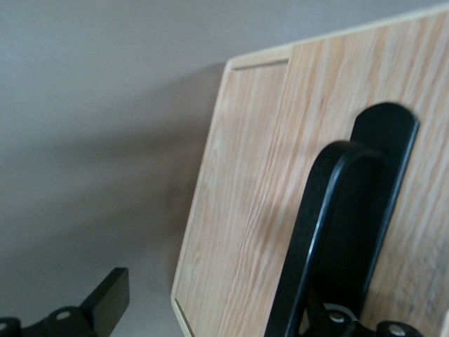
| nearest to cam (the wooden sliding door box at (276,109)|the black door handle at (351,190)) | The black door handle |
